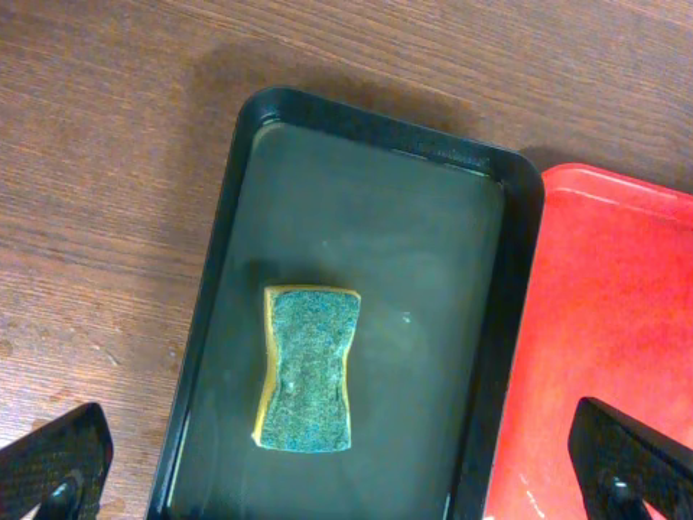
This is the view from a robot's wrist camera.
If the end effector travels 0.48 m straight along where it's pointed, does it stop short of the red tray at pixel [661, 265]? no
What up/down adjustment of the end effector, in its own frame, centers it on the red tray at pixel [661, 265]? down 0.083 m
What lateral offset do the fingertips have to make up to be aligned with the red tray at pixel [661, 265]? right 0.237 m
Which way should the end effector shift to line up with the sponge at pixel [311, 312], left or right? left
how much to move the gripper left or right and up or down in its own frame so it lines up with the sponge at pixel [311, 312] left 0.018 m, down 0.073 m
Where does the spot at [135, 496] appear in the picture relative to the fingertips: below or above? below
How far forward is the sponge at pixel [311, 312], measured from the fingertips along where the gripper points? 0.159 m
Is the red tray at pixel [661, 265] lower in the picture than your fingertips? no
